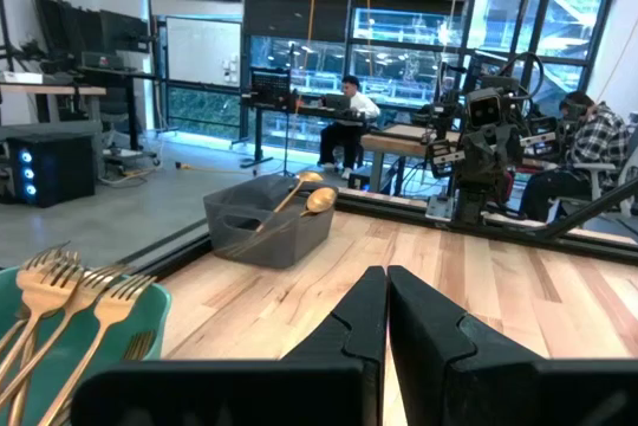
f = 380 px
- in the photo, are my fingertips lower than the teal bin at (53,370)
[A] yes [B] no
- B
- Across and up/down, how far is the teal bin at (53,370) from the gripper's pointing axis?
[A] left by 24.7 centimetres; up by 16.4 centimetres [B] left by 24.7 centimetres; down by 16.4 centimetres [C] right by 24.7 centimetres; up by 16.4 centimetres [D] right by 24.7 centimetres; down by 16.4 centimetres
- B
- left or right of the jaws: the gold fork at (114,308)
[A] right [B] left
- B
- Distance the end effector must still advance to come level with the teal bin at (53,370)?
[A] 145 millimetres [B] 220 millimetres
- A
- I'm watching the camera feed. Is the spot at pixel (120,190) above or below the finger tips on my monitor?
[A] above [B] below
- A
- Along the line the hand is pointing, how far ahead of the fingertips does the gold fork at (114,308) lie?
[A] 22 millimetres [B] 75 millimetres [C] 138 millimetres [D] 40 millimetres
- C
